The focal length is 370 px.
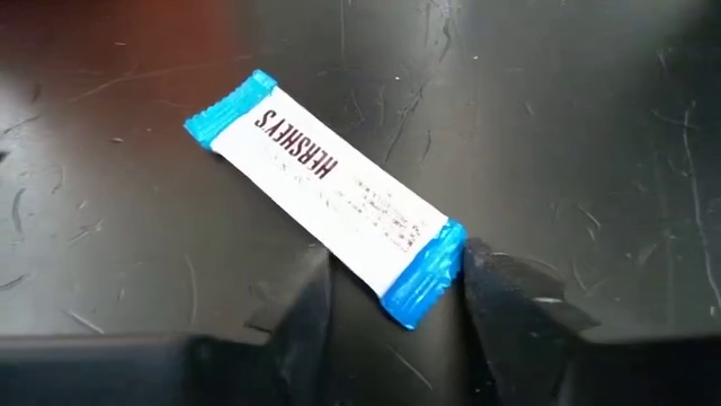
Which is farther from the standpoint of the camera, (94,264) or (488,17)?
(488,17)

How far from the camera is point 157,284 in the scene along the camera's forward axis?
4.12 inches

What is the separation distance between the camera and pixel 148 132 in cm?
12.1

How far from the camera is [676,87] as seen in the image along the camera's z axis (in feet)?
0.397

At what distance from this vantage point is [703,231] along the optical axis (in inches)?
4.13

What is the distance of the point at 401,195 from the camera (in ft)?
0.355

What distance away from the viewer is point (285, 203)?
0.109 m

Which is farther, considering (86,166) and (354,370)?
(86,166)

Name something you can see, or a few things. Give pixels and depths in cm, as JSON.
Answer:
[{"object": "blue-and-white bar", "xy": [328, 195], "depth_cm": 10.9}]

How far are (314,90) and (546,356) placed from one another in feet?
0.329

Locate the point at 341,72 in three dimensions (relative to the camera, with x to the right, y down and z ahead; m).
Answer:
(-0.006, -0.044, 0.126)

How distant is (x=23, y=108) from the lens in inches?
4.95

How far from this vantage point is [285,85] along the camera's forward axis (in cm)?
12.6

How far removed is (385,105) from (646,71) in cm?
8.9

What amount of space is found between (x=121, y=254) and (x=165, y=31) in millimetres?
83

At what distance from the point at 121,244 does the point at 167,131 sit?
0.127 feet

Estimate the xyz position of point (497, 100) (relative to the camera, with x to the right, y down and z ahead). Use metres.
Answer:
(0.046, -0.033, 0.121)
